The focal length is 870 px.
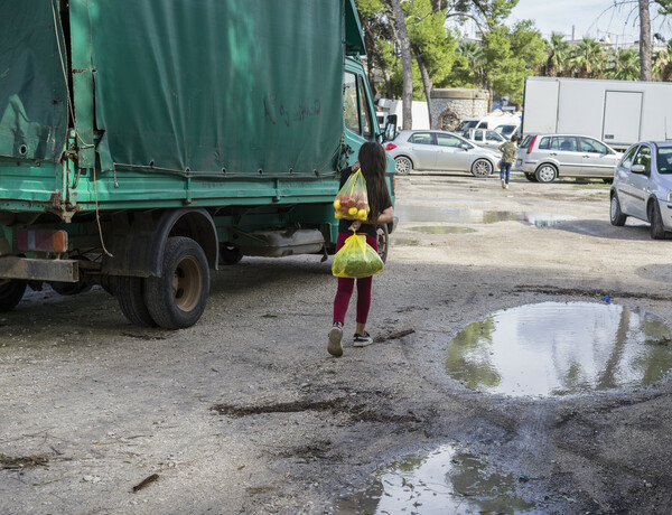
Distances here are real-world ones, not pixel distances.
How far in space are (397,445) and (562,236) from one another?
36.3 ft

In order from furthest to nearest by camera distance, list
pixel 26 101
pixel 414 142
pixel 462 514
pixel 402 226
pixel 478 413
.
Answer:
pixel 414 142
pixel 402 226
pixel 26 101
pixel 478 413
pixel 462 514

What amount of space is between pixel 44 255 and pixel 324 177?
384 centimetres

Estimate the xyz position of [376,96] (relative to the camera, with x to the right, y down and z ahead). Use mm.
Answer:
(2832, -11135, 60281)

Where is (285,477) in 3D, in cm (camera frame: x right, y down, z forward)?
(-24, 103, 409)

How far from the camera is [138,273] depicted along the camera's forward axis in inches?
268

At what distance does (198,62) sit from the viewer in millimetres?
7355

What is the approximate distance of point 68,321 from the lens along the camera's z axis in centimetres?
769

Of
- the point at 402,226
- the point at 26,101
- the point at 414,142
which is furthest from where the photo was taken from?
the point at 414,142

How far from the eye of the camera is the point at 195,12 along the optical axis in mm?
7270

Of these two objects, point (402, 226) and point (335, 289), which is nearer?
point (335, 289)

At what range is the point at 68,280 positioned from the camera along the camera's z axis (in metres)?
6.35

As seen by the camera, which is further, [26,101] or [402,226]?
[402,226]

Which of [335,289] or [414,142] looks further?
[414,142]

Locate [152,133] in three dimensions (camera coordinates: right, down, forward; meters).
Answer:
(-1.44, -0.97, 6.84)

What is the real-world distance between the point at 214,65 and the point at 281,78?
3.72 ft

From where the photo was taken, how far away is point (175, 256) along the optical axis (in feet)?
23.5

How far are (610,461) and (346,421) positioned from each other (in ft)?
4.78

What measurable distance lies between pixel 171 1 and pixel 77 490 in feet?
14.4

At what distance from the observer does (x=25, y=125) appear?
20.3 feet

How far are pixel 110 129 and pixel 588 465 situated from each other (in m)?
4.08

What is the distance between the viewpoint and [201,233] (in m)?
7.81

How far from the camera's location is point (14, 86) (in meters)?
6.30
